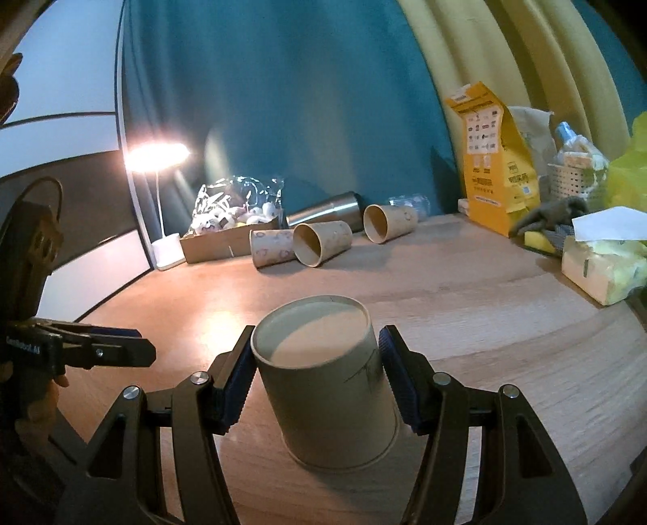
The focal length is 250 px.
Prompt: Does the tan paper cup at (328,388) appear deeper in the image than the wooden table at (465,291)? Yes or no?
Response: No.

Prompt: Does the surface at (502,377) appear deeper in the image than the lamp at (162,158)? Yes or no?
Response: No.

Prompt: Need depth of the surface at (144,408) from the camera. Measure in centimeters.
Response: 5.5 centimeters or so.

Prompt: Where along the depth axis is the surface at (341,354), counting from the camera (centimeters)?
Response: 8.4 centimeters from the camera.

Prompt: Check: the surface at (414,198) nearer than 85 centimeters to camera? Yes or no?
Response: Yes.

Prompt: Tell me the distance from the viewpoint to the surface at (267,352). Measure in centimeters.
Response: Somewhere near 9.5 centimeters.

